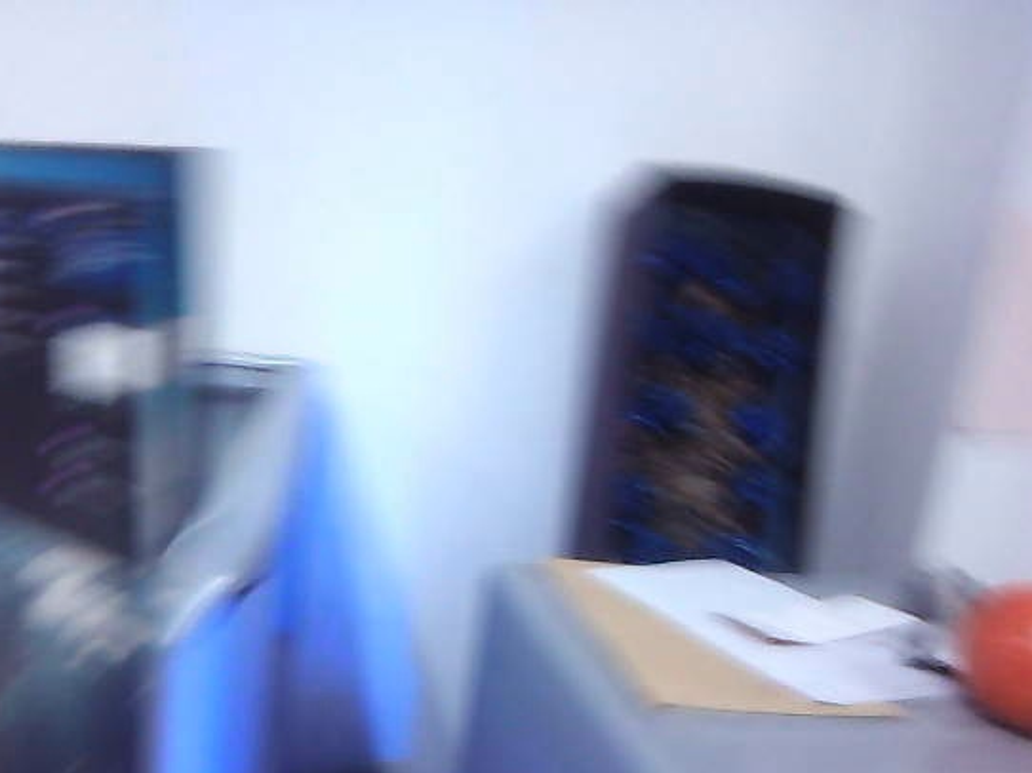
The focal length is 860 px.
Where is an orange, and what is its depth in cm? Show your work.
Location: (1010, 655)
Endpoints: (1003, 587), (1003, 722)
Apparent span = 722 - 587 = 135 px
Real span ≈ 6.8 cm
Depth = focal length · real span / apparent span = 860 · 6.8 / 135 = 43.3 cm
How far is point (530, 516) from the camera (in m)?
0.978
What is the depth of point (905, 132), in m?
0.918
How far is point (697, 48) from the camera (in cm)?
89.0
